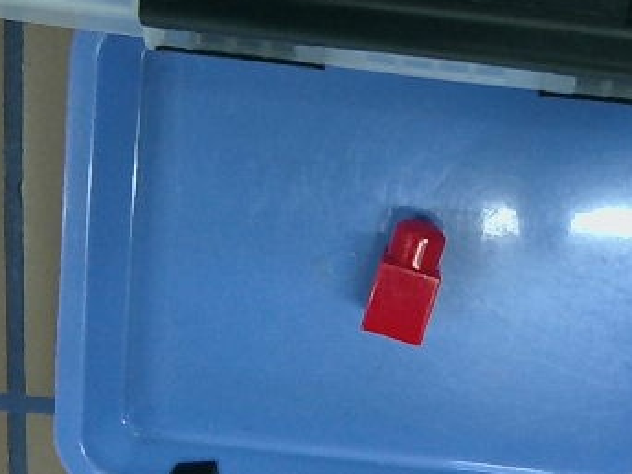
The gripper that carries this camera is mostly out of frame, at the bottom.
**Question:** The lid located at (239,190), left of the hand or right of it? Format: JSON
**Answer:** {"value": "left"}

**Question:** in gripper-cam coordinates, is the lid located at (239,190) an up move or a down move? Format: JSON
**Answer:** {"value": "up"}

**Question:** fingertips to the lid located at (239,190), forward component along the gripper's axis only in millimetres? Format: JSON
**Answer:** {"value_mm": 283}

